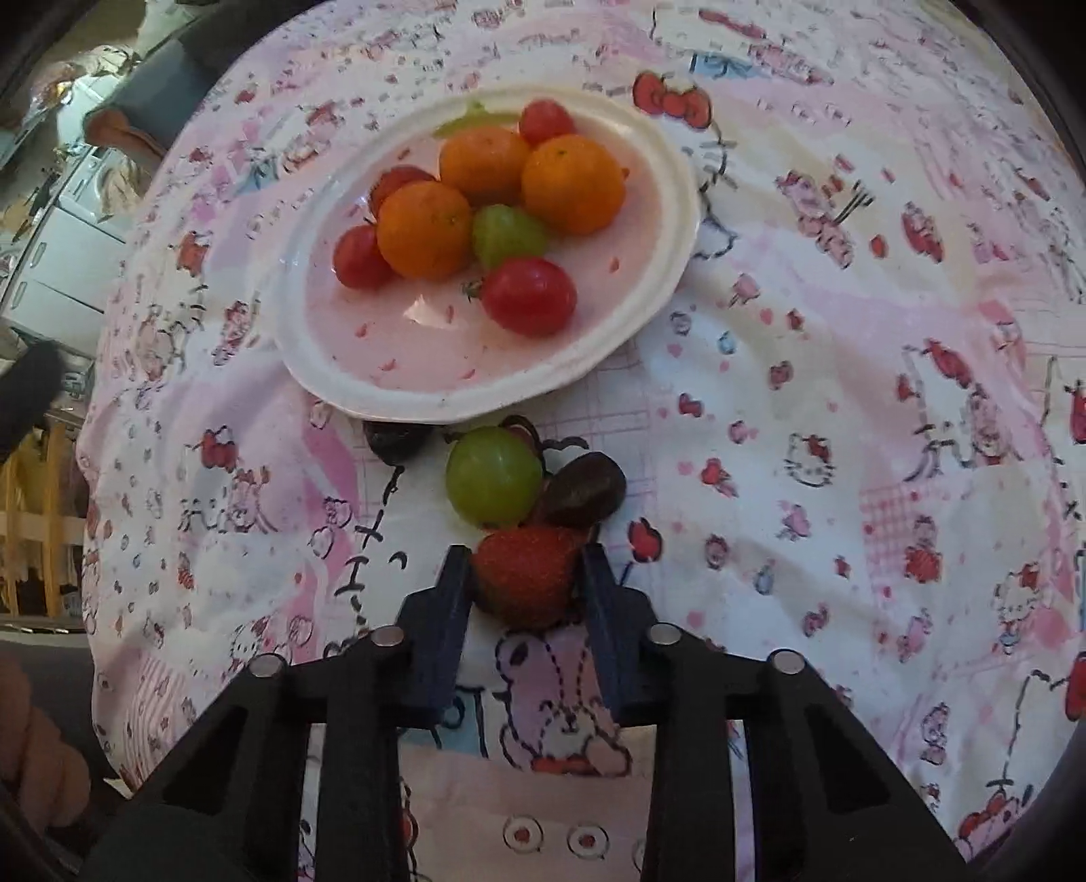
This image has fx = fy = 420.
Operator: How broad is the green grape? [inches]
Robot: 1.2
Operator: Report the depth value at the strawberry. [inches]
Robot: 4.4
